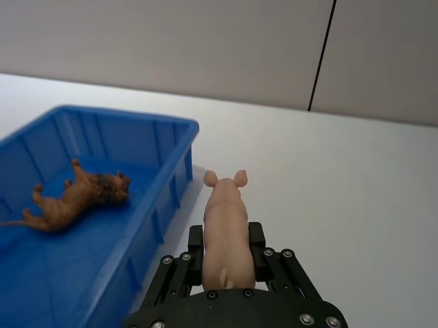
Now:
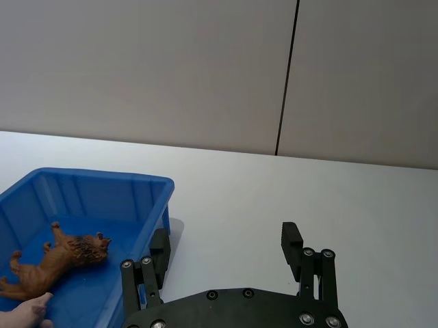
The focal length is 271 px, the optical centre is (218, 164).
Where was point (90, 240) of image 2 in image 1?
[111, 178]
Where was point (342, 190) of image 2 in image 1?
[380, 150]
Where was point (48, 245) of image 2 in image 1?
[70, 181]
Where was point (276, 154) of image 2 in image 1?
[309, 109]
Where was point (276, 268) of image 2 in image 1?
[303, 222]
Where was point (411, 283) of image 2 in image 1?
out of view
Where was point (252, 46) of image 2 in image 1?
out of view
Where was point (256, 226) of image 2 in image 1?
[283, 179]
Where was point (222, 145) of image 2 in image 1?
[250, 98]
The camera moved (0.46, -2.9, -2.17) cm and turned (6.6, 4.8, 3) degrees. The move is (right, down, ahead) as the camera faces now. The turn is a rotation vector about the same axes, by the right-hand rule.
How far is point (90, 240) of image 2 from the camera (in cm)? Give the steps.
In image 1: (111, 178)
Lens distortion: small
Corrected for the turn = (111, 178) rotated by (-6.6, -4.8, -3) degrees = (84, 217)
Parallax in y = 217 − 240 = -23 px
Pixels from centre = 217 − 164 = 53 px
Depth = (focal length × move down − pixels from centre × move ahead) / parallax = (271 × (-2.9) − 53 × (-2.17)) / (-23) = (-785.9 − (-115.01)) / (-23) = -670.89 / (-23) = 29.2 cm
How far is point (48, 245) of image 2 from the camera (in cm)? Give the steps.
In image 1: (70, 181)
Lens distortion: small
Corrected for the turn = (70, 181) rotated by (-6.6, -4.8, -3) degrees = (38, 223)
Parallax in y = 223 − 245 = -22 px
Pixels from centre = 223 − 164 = 59 px
Depth = (focal length × move down − pixels from centre × move ahead) / parallax = (271 × (-2.9) − 59 × (-2.17)) / (-22) = (-785.9 − (-128.03)) / (-22) = -657.87 / (-22) = 29.9 cm
